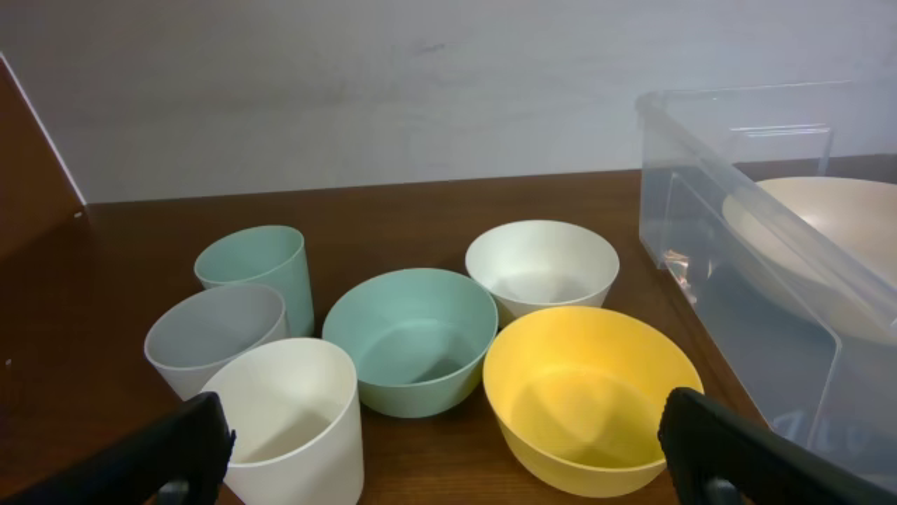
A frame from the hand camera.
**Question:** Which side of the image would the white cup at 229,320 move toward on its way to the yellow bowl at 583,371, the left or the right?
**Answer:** Right

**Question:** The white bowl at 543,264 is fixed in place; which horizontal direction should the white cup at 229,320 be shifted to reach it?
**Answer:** Right

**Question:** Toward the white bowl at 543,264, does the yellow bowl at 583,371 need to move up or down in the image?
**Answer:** Up

